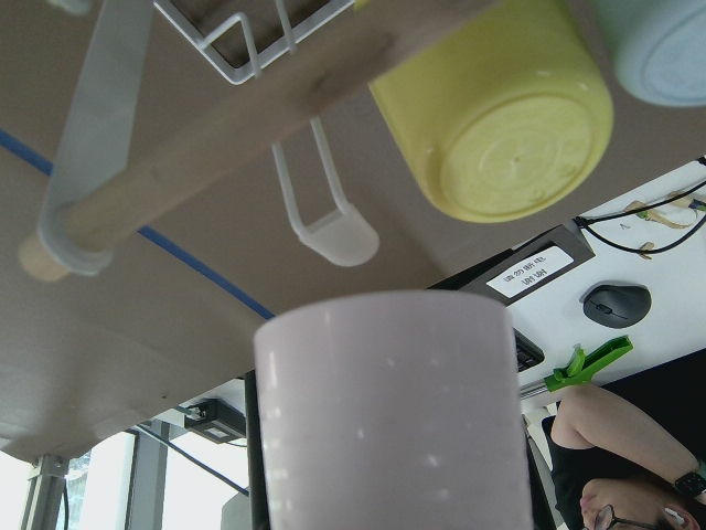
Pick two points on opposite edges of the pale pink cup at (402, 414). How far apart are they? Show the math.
Actual size ≈ 5.6 cm
Opposite edges: (261, 425), (519, 406)
Size in pixels = √((519 - 261)² + (425 - 406)²) = 259 px
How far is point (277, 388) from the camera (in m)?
0.104
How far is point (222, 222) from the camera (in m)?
0.367
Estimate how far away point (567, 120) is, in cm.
13.7
